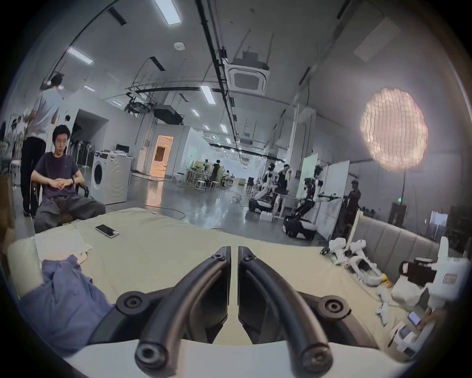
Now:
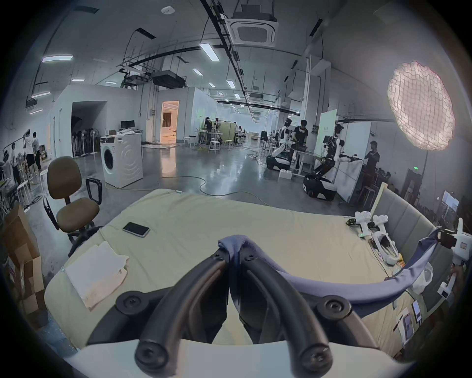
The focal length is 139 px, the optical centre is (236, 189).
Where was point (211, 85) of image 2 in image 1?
[206, 127]
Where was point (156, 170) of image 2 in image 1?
[141, 198]
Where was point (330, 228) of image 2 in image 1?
[301, 258]
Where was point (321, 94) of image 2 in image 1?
[305, 141]
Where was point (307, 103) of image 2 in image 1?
[292, 149]
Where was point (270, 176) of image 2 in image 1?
[251, 218]
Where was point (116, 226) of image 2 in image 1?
[90, 224]
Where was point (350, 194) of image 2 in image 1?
[331, 232]
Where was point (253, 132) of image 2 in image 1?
[241, 178]
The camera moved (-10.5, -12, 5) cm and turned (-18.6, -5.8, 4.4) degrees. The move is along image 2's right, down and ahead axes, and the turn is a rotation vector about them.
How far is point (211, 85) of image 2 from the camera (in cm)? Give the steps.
Same point in image 1: (206, 127)
Lens distortion: too large to triangulate
Depth ≈ 558.2 cm
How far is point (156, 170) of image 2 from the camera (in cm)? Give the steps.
Same point in image 1: (141, 198)
Lens distortion: too large to triangulate
Depth ≈ 275.1 cm
